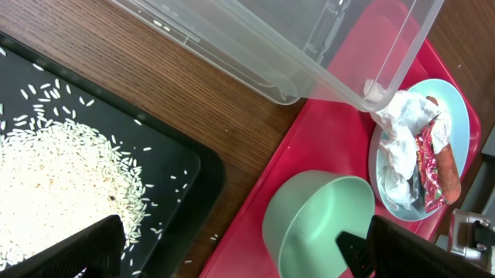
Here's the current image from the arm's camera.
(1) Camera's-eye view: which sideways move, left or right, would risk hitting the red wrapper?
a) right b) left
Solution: a
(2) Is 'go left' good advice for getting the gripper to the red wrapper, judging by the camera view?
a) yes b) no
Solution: b
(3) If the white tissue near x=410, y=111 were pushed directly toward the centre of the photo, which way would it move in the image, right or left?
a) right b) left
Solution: b
